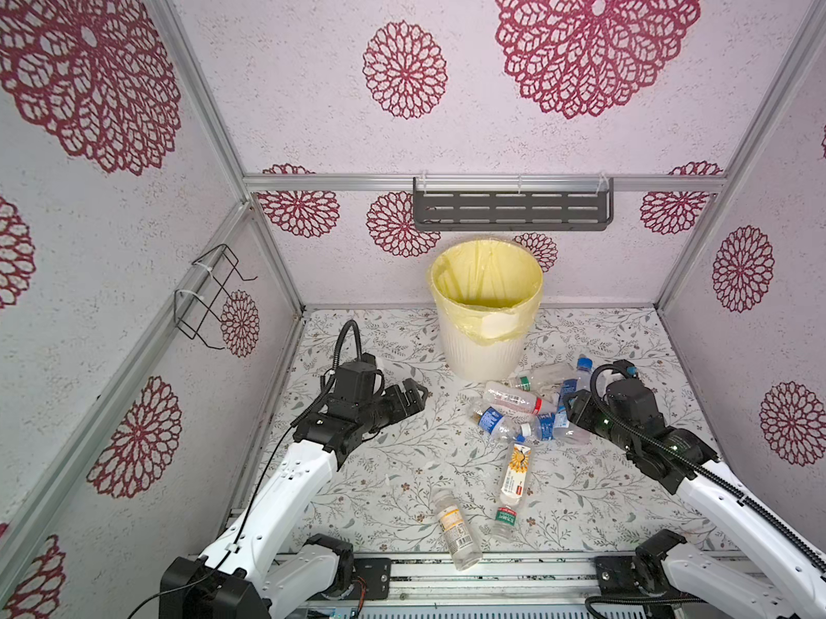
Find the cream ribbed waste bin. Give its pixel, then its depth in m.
(487, 319), 0.826 m
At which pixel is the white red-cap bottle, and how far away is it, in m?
(515, 396), 0.960 m
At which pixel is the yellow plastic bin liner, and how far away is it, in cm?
(488, 290), 107.9 cm
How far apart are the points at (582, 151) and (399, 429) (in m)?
0.805
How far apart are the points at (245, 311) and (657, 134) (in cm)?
109.0
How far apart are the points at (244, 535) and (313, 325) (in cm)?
84.2
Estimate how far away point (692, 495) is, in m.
0.510
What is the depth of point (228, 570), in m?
0.402
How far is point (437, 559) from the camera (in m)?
0.786
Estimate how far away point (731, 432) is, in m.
0.975
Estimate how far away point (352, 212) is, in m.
1.023
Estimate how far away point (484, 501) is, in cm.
85.2
